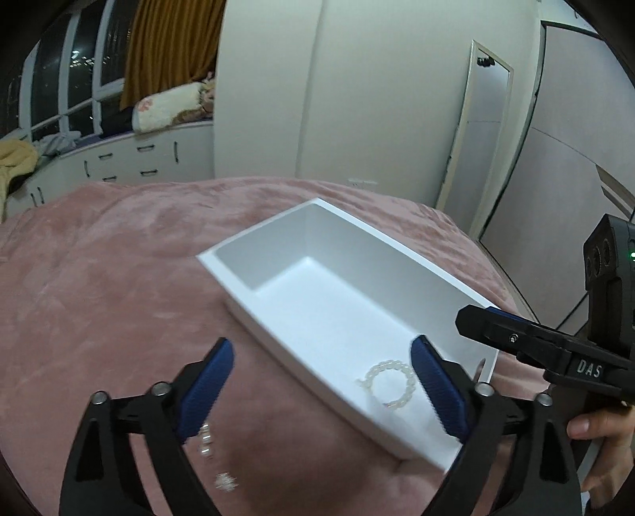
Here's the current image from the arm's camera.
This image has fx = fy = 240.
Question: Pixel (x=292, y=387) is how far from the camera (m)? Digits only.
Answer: 0.235

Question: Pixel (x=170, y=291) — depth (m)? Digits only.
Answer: 0.292

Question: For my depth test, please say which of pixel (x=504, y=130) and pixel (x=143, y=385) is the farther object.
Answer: pixel (x=504, y=130)

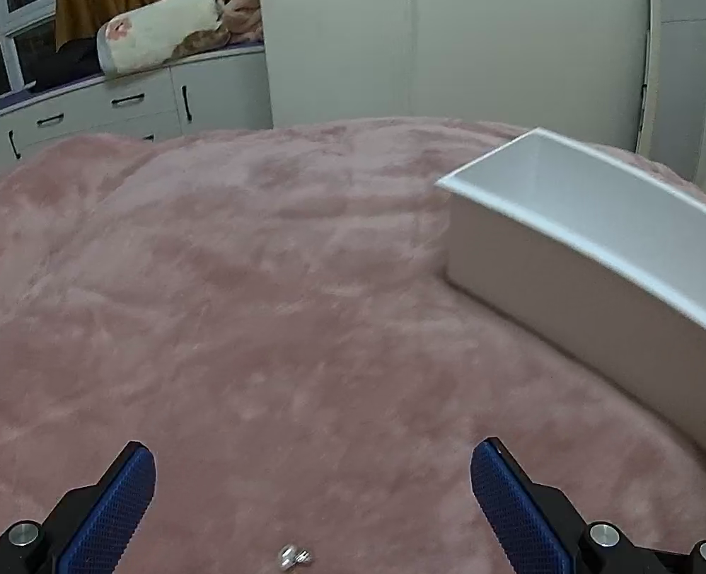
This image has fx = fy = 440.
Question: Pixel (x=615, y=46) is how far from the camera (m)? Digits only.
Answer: 1.051

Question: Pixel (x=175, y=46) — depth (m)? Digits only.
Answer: 1.191

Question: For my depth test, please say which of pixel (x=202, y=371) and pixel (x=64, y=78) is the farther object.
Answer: pixel (x=64, y=78)

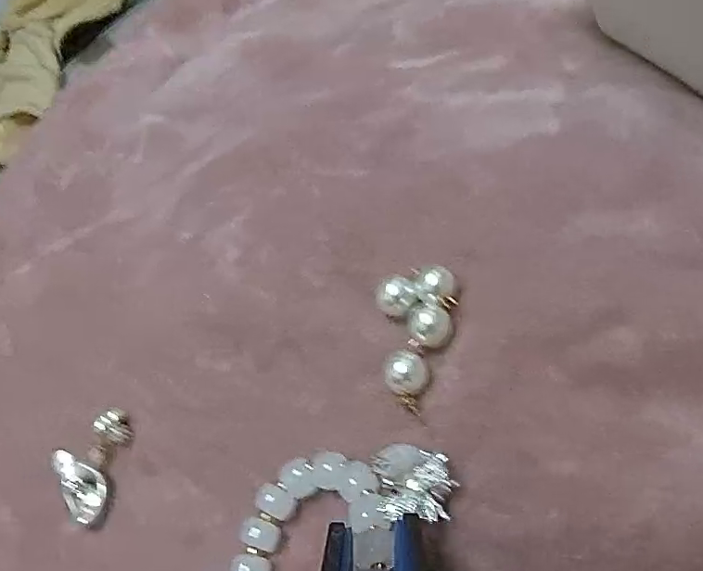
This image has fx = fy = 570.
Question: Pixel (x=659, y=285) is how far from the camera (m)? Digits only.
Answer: 0.120

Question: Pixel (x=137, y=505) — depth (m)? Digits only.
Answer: 0.172

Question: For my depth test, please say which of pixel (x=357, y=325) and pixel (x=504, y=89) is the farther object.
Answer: pixel (x=504, y=89)

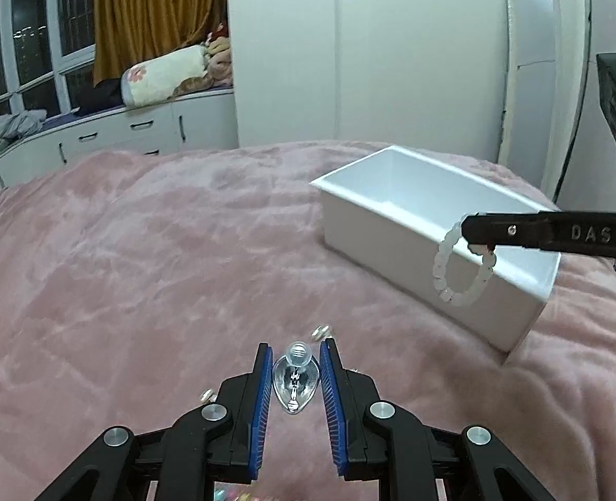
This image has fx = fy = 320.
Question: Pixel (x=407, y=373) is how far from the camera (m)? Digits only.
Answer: 0.271

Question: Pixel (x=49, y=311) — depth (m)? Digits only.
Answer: 0.287

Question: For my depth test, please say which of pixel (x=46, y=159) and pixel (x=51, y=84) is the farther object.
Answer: pixel (x=51, y=84)

